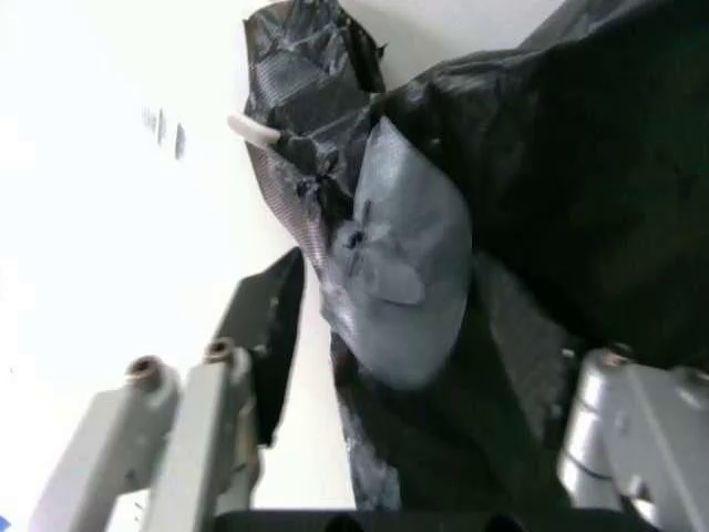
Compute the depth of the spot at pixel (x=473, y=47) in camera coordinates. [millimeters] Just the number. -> 136
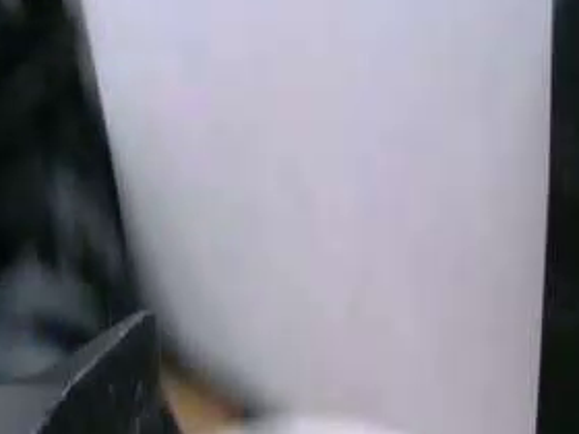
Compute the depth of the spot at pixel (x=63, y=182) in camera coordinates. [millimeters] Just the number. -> 808
